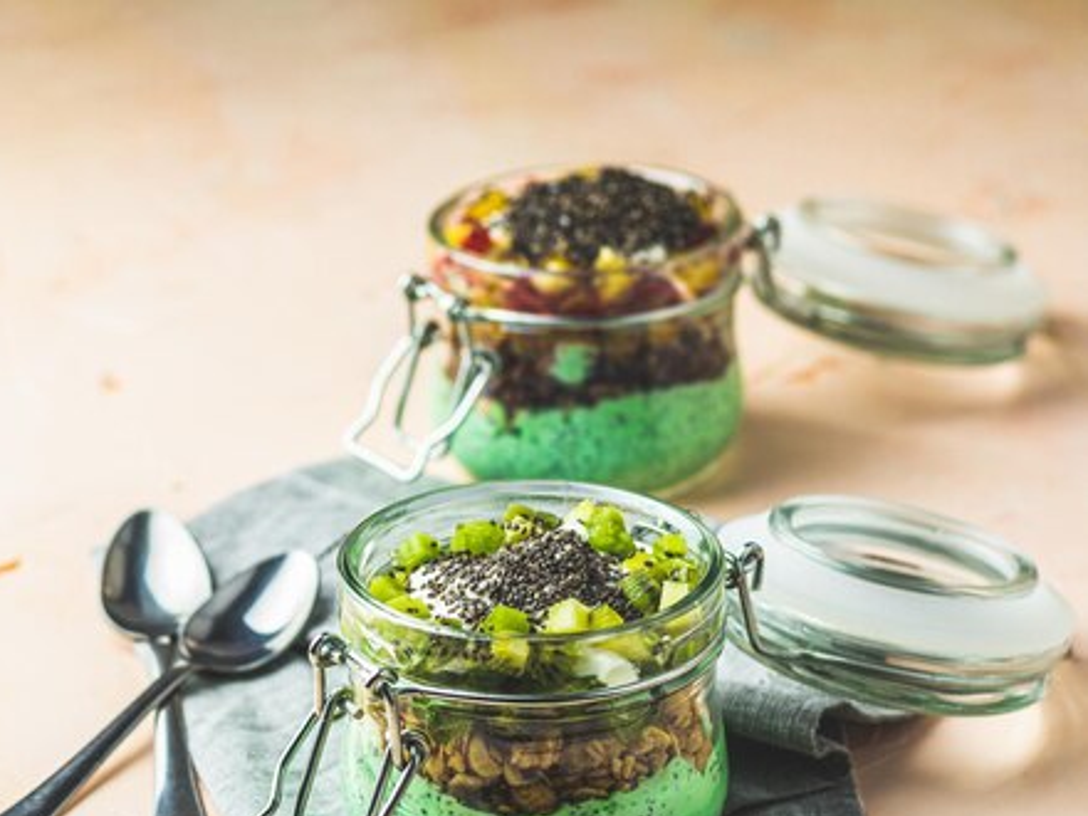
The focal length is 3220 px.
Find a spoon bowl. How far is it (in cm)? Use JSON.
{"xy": [253, 616], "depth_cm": 89.0}
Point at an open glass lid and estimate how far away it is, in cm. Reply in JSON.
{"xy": [893, 607], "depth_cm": 82.0}
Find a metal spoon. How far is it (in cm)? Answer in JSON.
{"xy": [206, 646], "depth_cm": 87.8}
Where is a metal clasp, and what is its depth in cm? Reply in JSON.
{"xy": [320, 728], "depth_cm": 76.9}
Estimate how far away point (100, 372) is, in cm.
109.8
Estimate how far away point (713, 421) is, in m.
0.972
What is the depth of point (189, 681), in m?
0.875
